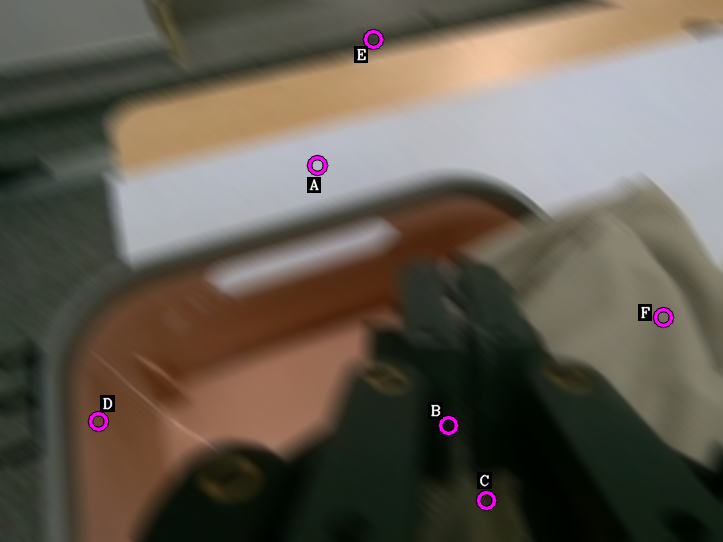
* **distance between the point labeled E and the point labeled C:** 59.3 inches.
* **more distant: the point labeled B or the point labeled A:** The point labeled A.
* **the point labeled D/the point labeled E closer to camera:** The point labeled D.
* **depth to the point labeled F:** 5.1 inches.
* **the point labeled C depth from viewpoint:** 3.2 inches.
